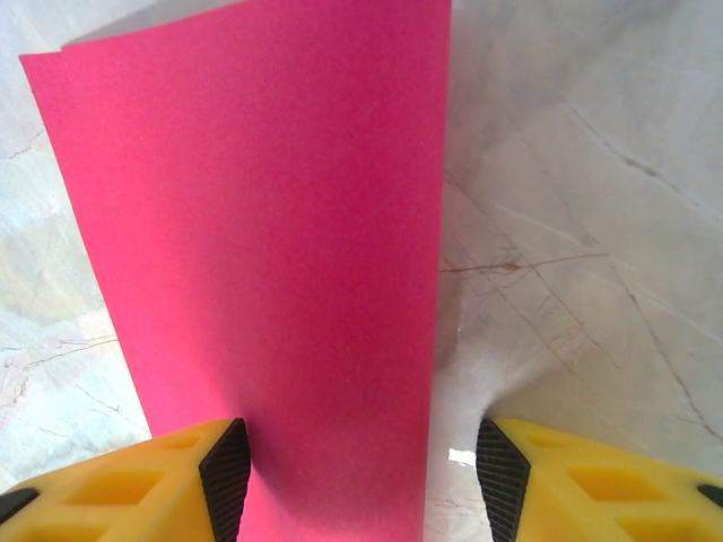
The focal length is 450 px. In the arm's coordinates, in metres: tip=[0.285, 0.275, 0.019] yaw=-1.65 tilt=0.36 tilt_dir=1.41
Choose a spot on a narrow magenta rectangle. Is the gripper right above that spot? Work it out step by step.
Narrow magenta rectangle: pixel (260, 226)
Spot straight below the gripper: (366, 432)
Error right in the picture ≈ -0.021 m
Error up in the picture ≈ 0.044 m
Picture right, in the arm's axes = (cos(yaw), sin(yaw)) = (cos(-1.65), sin(-1.65)) = (-0.079, -0.997)
Picture up, in the arm's axes = (-sin(yaw), cos(yaw)) = (0.997, -0.079)
Move = error right * picture right + error up * picture up = -0.021 * (-0.079, -0.997) + 0.044 * (0.997, -0.079) = (0.046, 0.017) m
Goal = tip + move = (0.285, 0.275) + (0.046, 0.017) = (0.331, 0.292) m
Distance to move = sqrt(0.046^2 + 0.017^2) = 0.049 m
Lined up (within 0.02 m)? 0.049 >= 0.02, so no
